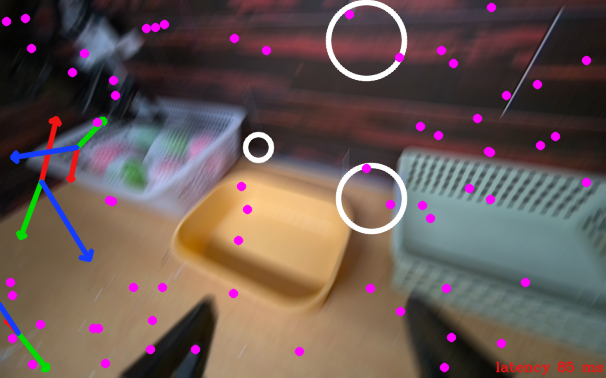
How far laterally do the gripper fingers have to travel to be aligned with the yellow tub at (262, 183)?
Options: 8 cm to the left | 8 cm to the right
8 cm to the left
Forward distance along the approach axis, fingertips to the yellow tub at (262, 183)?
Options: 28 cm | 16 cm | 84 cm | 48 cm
28 cm
